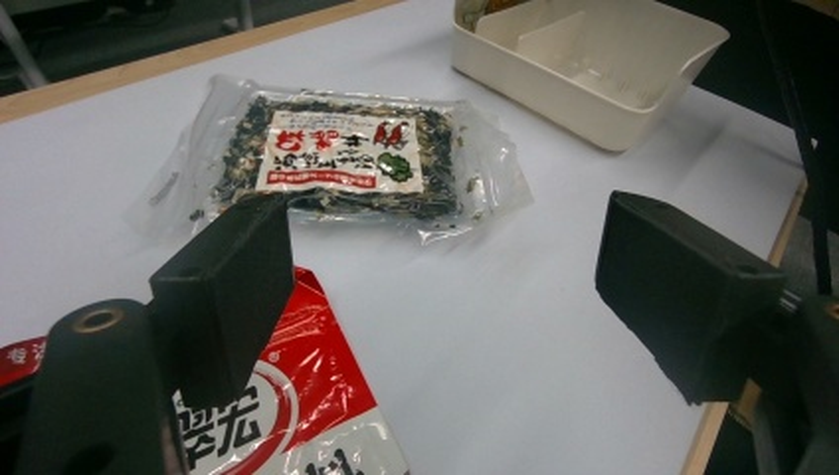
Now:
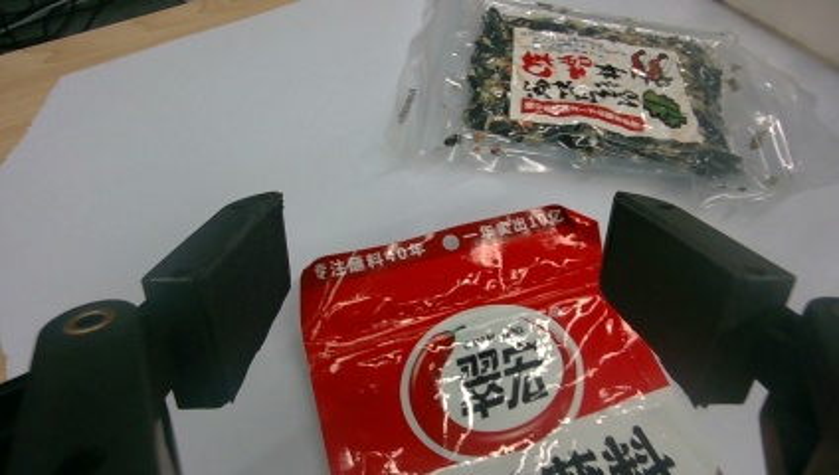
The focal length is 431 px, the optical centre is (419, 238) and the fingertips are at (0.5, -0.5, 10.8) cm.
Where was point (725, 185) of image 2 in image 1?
[439, 224]
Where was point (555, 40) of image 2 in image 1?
[310, 119]
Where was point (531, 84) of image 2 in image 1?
[280, 158]
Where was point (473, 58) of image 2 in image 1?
[232, 140]
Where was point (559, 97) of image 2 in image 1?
[304, 167]
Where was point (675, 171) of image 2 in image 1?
[397, 218]
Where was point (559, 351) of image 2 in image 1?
[275, 392]
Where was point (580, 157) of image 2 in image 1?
[313, 216]
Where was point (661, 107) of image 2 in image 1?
[393, 166]
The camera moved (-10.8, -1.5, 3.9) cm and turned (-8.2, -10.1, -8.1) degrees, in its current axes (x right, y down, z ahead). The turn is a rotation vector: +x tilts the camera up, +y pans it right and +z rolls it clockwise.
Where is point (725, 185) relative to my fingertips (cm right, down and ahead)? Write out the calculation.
In image 1: (439, 224)
Lens distortion: small
Corrected for the turn = (439, 224) rotated by (8.2, 10.1, 8.1) degrees = (524, 169)
Disparity in x = 524 − 725 = -201 px
Pixels from centre = 524 − 419 = 105 px
Depth = (focal length × move right − pixels from centre × move ahead) / disparity = (431 × (-10.8) − 105 × 3.9) / (-201) = (-4654.8 − 409.5) / (-201) = -5064.3 / (-201) = 25.2 cm
Right of the camera ≈ 18.1 cm
Down from the camera ≈ -3.2 cm
From the fingertips = (right, down, depth) − fingertips = (18.1, -3.2, 25.2) − (0.5, -0.5, 10.8) = (17.6, -2.7, 14.4) cm
If I closed now, would that point be between the fingertips? no
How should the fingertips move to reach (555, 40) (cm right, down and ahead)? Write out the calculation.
In image 1: (310, 119)
Lens distortion: small
Corrected for the turn = (310, 119) rotated by (8.2, 10.1, 8.1) degrees = (407, 44)
Disparity in x = 407 − 555 = -148 px
Pixels from centre = 407 − 419 = -12 px
Depth = (focal length × move right − pixels from centre × move ahead) / disparity = (431 × (-10.8) − (-12) × 3.9) / (-148) = (-4654.8 − (-46.8)) / (-148) = -4608 / (-148) = 31.1 cm
Right of the camera = (x − centre x) × depth / focal length = (555 − 419) × 31.1 / 431 = 9.8 cm
Down from the camera = (y − centre y) × depth / focal length = (40 − 238) × 31.1 / 431 = -14.3 cm
From the fingertips = (right, down, depth) − fingertips = (9.8, -14.3, 31.1) − (0.5, -0.5, 10.8) = (9.3, -13.8, 20.3) cm
If I closed now, would that point be between the fingertips? no
